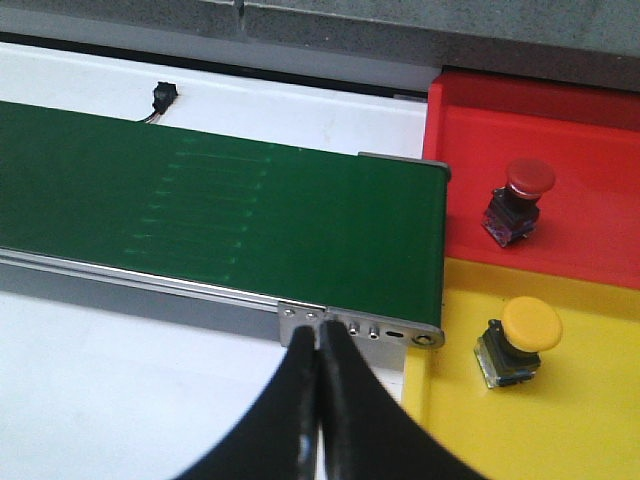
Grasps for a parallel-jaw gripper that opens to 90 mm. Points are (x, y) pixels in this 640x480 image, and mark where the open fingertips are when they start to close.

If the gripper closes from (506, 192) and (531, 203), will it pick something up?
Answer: No

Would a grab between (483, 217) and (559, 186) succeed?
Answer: Yes

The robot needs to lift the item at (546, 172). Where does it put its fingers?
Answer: [[484, 183], [554, 212]]

